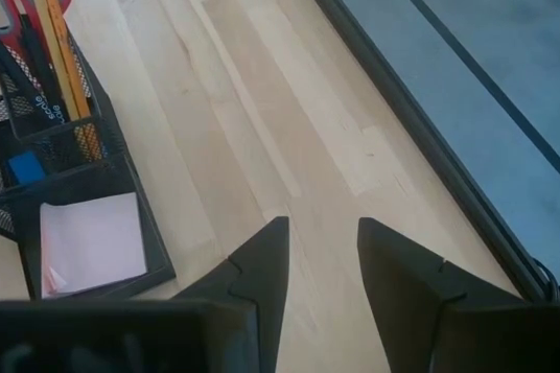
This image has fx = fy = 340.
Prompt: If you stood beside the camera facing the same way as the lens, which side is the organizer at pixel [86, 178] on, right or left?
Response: left

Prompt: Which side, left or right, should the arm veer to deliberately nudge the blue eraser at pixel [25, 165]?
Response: left

